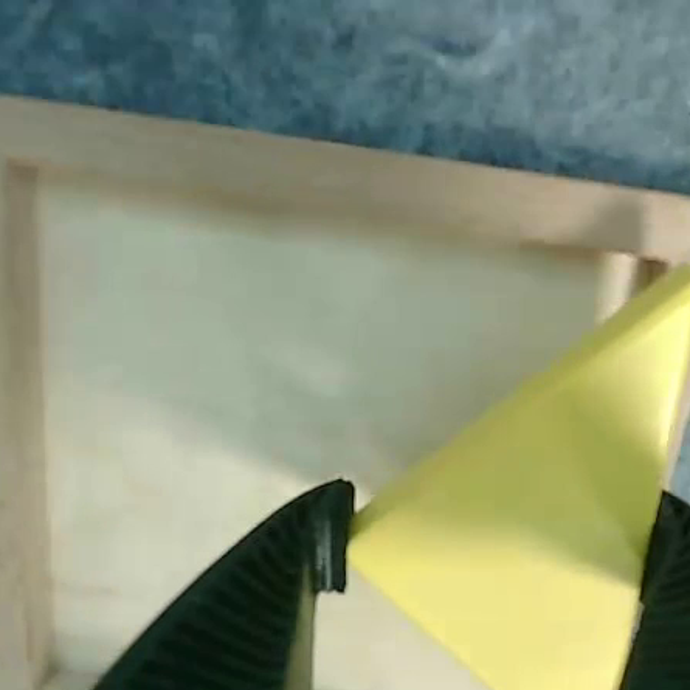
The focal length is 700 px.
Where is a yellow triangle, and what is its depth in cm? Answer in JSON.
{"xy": [507, 543], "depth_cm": 10.8}
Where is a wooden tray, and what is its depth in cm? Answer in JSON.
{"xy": [214, 318], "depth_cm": 12.1}
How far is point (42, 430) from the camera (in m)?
0.128
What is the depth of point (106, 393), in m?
0.125
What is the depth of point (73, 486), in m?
0.131
